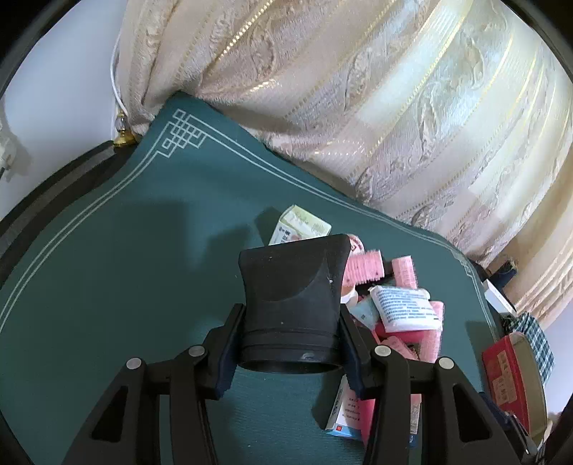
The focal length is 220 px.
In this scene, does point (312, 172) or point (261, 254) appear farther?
point (312, 172)

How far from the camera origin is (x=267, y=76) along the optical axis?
25.8 centimetres

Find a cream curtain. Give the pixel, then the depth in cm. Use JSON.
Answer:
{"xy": [358, 89], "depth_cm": 24.8}

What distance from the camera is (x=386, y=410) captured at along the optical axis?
0.155 feet

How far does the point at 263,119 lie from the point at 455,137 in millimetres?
330

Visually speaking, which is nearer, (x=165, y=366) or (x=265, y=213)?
(x=165, y=366)

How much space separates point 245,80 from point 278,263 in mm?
322

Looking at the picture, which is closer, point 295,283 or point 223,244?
point 295,283

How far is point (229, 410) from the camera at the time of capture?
0.122 m

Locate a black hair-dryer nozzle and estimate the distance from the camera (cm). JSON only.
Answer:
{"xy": [292, 297], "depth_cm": 9.5}

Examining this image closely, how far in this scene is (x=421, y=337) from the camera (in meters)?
0.190

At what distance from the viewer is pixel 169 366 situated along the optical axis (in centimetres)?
7.1

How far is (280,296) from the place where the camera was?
0.317ft

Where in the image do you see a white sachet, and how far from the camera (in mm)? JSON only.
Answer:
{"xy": [406, 307], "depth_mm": 185}

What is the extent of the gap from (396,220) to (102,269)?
513mm

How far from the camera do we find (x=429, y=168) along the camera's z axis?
31.7cm

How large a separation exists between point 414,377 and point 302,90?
330mm

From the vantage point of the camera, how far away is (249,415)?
0.406 feet

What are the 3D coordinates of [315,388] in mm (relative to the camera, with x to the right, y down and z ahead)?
(21, 112, 153)

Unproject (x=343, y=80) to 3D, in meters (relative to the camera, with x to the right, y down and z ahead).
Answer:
(0.075, -0.237, 0.230)

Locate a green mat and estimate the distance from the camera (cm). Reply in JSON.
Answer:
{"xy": [143, 250], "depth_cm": 19.1}
